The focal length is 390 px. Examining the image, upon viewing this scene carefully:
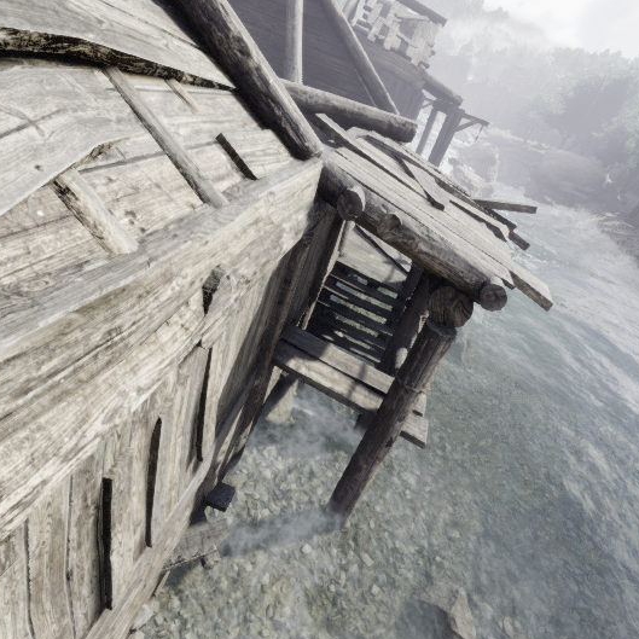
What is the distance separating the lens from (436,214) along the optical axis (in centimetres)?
500

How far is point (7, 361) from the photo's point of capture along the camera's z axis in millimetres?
1159

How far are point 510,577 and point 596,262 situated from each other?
83.9 ft

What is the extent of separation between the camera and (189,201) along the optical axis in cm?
233

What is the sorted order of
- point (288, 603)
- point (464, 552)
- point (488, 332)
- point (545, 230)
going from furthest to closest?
1. point (545, 230)
2. point (488, 332)
3. point (464, 552)
4. point (288, 603)

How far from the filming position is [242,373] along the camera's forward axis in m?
4.82

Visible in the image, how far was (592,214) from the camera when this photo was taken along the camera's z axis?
3776 centimetres

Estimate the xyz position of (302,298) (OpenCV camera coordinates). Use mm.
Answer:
(-328, -381, 6960)

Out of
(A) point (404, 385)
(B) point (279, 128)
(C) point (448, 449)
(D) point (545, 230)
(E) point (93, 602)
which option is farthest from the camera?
(D) point (545, 230)

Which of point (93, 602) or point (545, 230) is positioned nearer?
point (93, 602)

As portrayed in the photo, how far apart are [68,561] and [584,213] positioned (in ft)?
151

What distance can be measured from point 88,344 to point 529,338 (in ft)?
56.5

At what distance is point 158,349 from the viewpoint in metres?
1.98

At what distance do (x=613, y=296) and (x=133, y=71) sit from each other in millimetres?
26846

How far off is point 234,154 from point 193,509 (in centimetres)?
435

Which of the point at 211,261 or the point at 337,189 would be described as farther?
the point at 337,189

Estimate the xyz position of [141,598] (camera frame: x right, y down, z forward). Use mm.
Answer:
(-1920, 2988, 4149)

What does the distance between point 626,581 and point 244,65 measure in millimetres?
11612

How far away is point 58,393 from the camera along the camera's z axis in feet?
4.70

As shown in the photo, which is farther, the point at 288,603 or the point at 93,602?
the point at 288,603

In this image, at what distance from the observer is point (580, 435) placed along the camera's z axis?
12018 millimetres

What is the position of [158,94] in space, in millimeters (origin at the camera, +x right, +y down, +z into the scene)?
(-1123, -1564, 2575)

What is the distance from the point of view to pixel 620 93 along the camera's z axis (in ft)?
160
